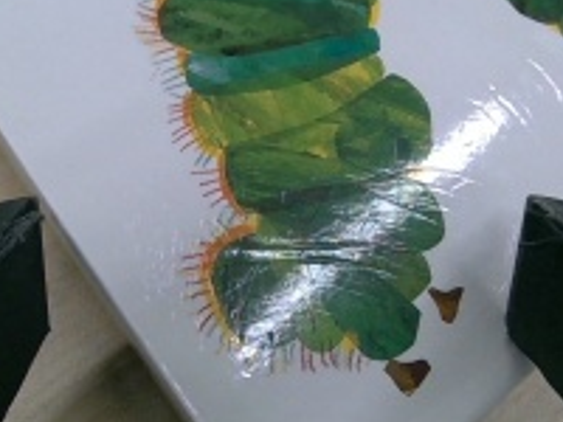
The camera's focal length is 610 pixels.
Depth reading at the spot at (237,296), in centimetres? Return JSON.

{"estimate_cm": 8.3}

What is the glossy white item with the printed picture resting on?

A light brown surface

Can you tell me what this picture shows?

A close view of a glossy white book cover with part of a green caterpillar illustration on it, with dark gripper fingers at the left and right edges.

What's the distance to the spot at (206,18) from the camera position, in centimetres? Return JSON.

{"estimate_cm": 9.9}

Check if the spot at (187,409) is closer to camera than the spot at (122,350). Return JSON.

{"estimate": true}

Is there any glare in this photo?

Yes, bright light reflects off the glossy white surface, washing out part of the printed picture.

